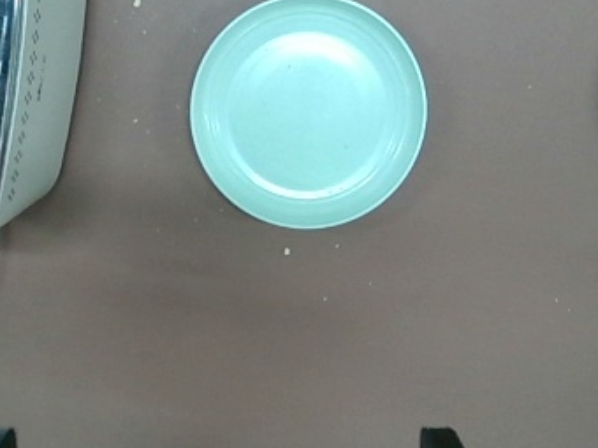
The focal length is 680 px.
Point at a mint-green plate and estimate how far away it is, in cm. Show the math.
Location: (306, 116)
Edge pixels: (190, 110), (426, 110)
Size in the image = 426 - 190 = 236 px
Actual size: about 19.9 cm
Depth = focal length * actual size / size in the image = 680 * 19.9 / 236 = 57.3 cm
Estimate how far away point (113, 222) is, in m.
0.610
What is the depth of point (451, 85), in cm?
59.8
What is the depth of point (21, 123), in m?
0.442
